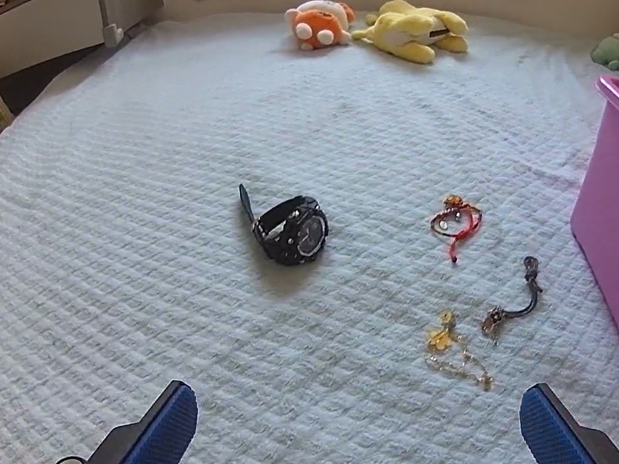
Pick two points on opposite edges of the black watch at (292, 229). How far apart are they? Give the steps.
Physical size ≈ 8.0 cm
Edge pixels: (248, 222), (327, 236)
Size in pixels = √((327 - 248)² + (236 - 222)²) = 80 px
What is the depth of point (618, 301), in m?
0.342
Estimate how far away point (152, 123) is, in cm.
56.0
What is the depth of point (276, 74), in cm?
69.0
